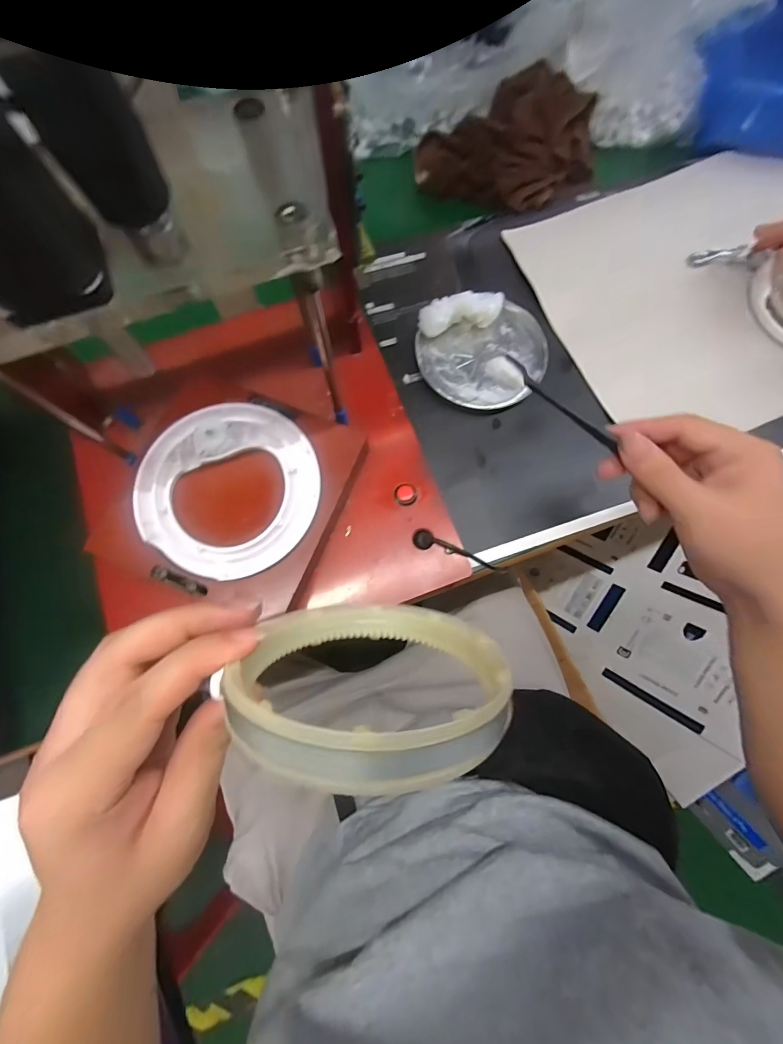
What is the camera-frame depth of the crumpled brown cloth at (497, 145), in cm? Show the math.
Edge pixels: (422, 191), (595, 96)
Physical size across the view: about 21.7 cm
Apparent size = sqrt((595 - 422)^2 + (191 - 96)^2) = 197 px
Focal length: about 400 px
Distance from the camera = focal length * physical size / apparent size = 400 * 21.7 / 197 = 44.1 cm
